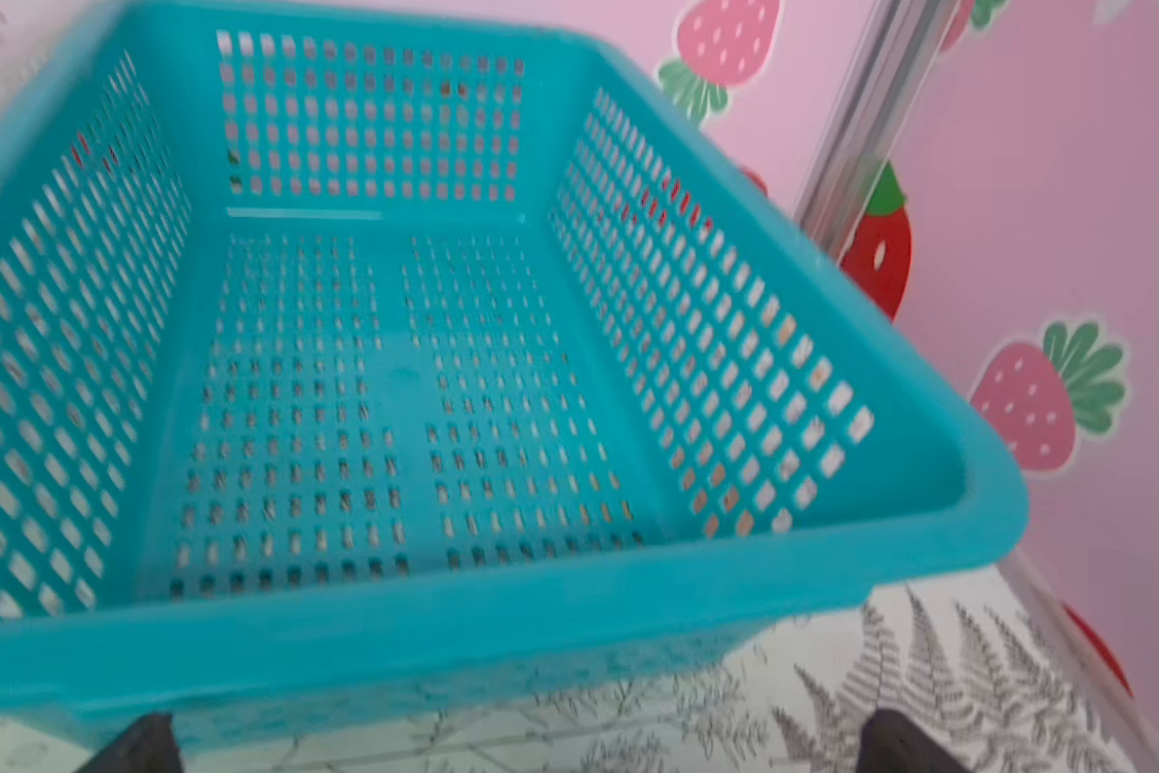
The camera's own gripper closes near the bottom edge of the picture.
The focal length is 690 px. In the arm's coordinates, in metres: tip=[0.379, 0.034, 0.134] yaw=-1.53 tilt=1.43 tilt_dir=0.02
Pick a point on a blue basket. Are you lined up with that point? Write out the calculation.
Blue basket: pixel (292, 648)
Going straight down, the gripper lands: below the image
Error right in the image: about -0.034 m
Error up in the image: about 0.016 m
Image right, in the arm's axes = (cos(yaw), sin(yaw)) = (cos(-1.53), sin(-1.53)) = (0.041, -0.999)
Image up, in the arm's axes = (-sin(yaw), cos(yaw)) = (0.999, 0.041)
Move = error right * image right + error up * image up = -0.034 * (0.041, -0.999) + 0.016 * (0.999, 0.041) = (0.015, 0.035) m
New position = tip + move = (0.379, 0.034) + (0.015, 0.035) = (0.394, 0.069) m
Length of the move = sqrt(0.015^2 + 0.035^2) = 0.038 m
Lined up (within 0.02 m)? 0.038 >= 0.02, so no
